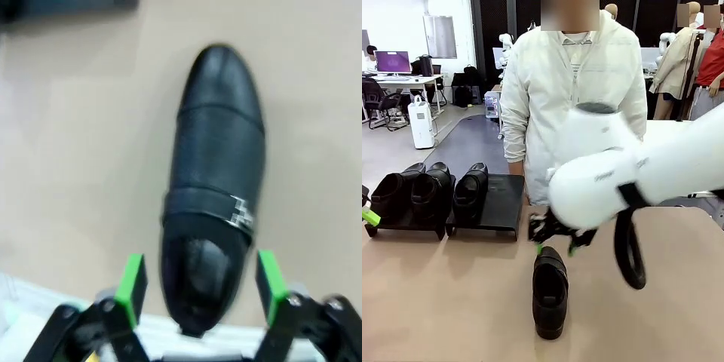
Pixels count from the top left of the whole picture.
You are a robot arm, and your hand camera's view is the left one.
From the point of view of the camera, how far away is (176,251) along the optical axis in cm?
20.5

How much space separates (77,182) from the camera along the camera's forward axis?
1.054ft

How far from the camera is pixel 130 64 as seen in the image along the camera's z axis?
28.0 centimetres

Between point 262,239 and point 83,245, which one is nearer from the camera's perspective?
point 262,239

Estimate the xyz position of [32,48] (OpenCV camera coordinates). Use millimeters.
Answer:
(-204, -180, 305)

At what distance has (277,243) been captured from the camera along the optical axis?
0.280 m

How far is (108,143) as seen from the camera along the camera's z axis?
303mm

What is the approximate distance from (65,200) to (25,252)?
131 mm

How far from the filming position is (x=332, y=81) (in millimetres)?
237

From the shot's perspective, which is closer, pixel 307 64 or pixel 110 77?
pixel 307 64

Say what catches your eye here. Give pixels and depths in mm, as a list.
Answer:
- small metal buckle (241,211): 209 mm

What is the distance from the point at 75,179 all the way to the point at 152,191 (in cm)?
10.1

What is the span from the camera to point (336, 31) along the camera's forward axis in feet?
0.738

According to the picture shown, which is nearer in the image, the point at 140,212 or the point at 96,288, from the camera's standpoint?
the point at 140,212

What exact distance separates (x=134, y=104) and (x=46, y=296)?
0.523 meters

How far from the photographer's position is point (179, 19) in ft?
0.852

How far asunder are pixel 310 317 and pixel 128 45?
29.9 cm

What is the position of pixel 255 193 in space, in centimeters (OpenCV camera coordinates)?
(6.4, 1.1, 23.1)
